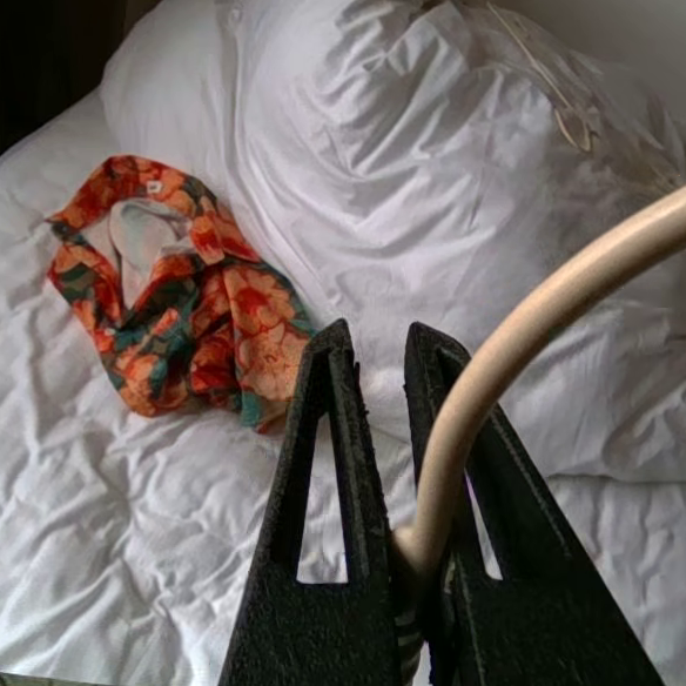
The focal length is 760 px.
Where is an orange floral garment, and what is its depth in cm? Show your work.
Location: (206, 342)
Edges: (106, 368), (248, 245)
Size in pixels = sqrt((248 - 106)^2 + (368 - 245)^2) = 188 px
Actual size ≈ 22.4 cm
Depth = focal length * actual size / size in pixels = 760 * 22.4 / 188 = 90.6 cm
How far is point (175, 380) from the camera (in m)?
0.85
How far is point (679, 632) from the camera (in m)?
0.83
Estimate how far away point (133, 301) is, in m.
0.91
